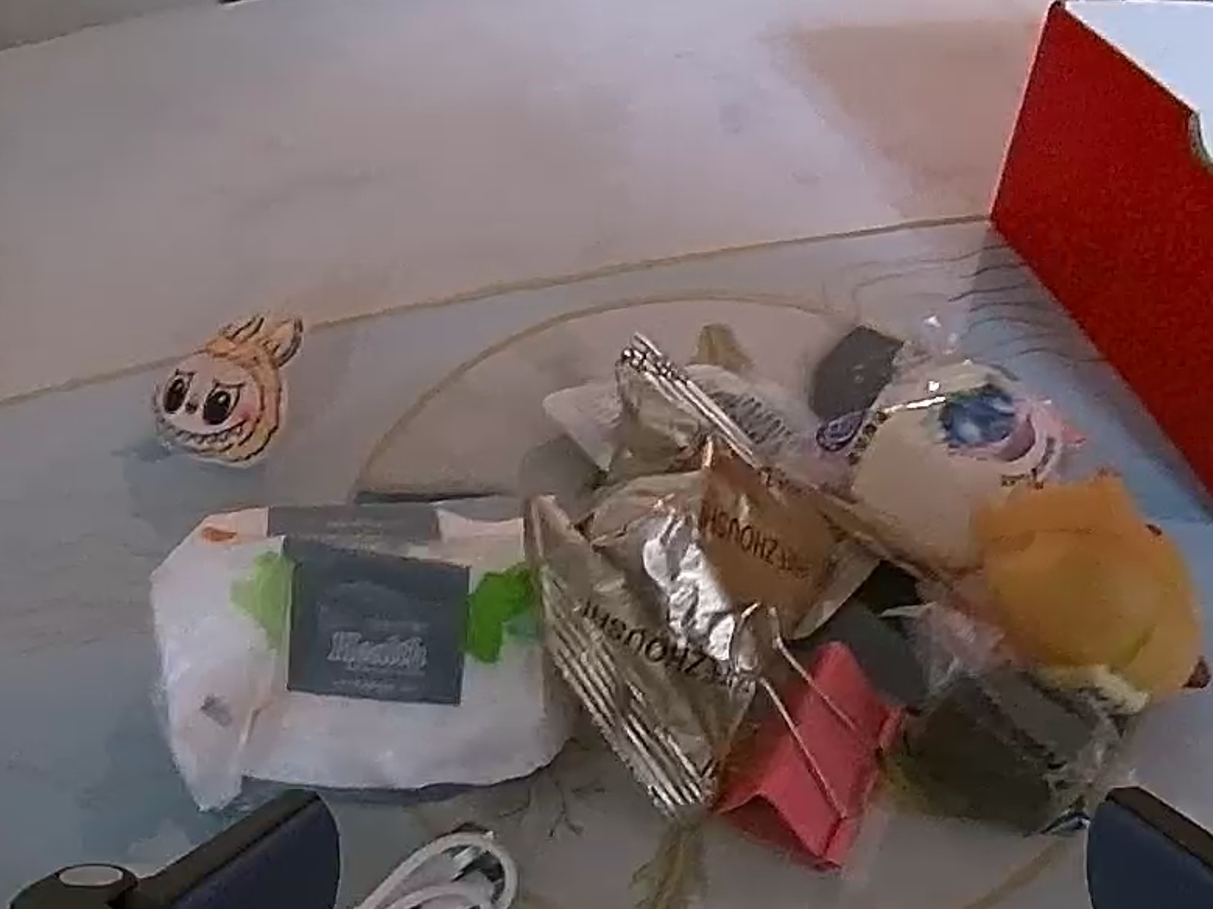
### Which is the far one, the pink folded stand or the pale round table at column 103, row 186? Format: JSON
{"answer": "pale round table"}

### closer to camera: the small bunny-eared face charm or the dark label? Format: JSON
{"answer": "dark label"}

### Test: the soft yellow plush toy width greater than 2 centimeters? Format: JSON
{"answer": true}

